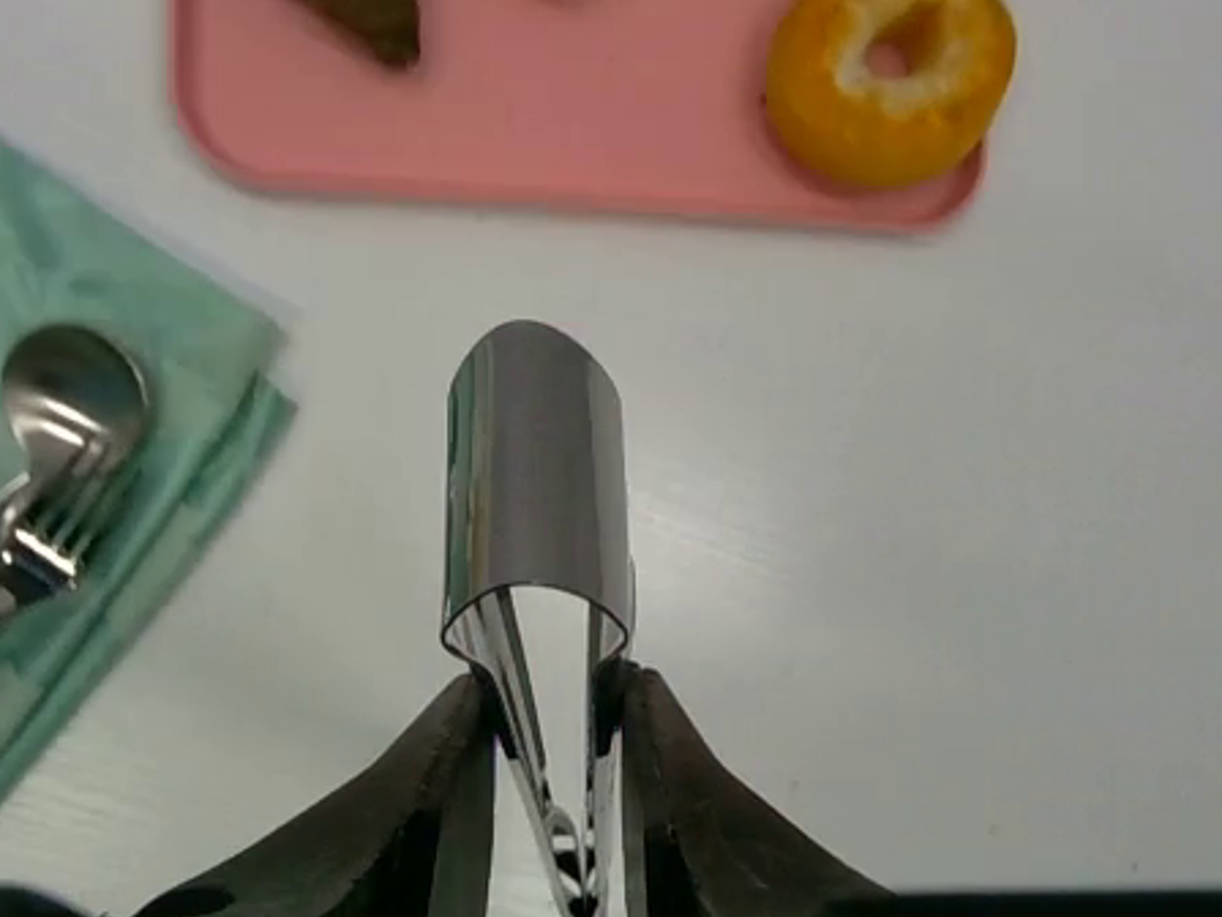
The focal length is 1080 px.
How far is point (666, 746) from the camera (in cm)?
10.9
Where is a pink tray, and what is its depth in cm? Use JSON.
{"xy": [606, 91], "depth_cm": 39.7}
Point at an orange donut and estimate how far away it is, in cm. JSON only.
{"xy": [860, 129], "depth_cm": 38.4}
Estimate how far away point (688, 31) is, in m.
0.403
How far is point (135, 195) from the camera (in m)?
0.362
